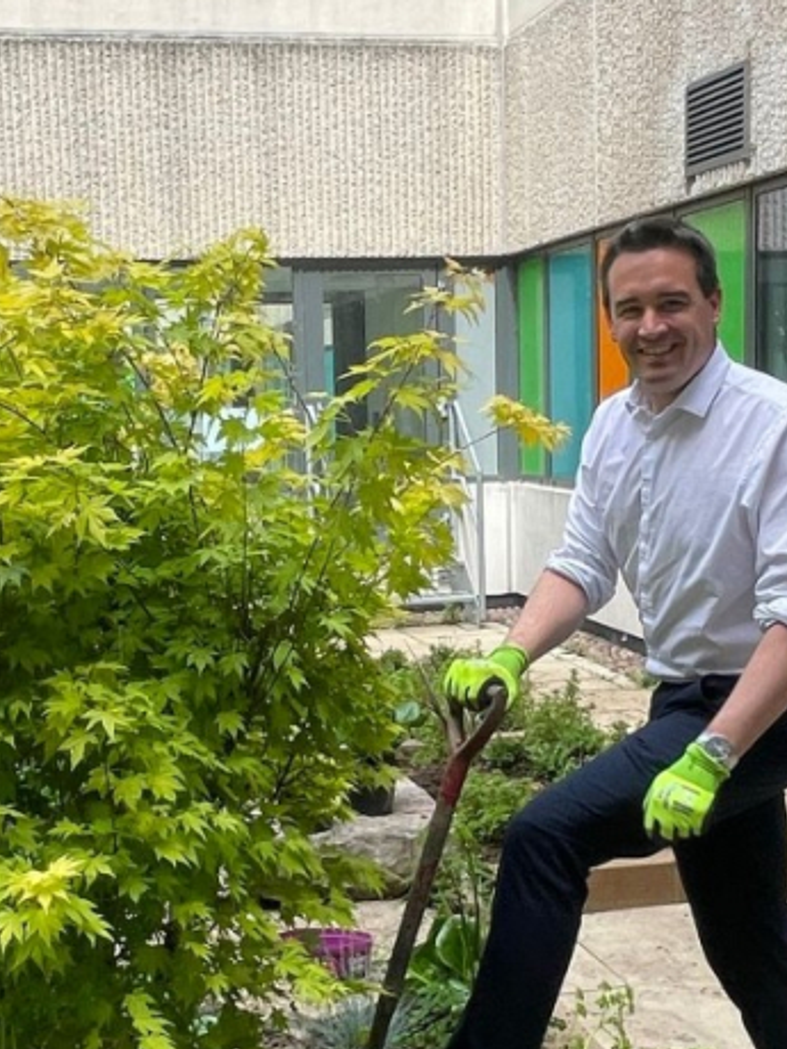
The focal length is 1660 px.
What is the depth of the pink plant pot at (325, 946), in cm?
393.9
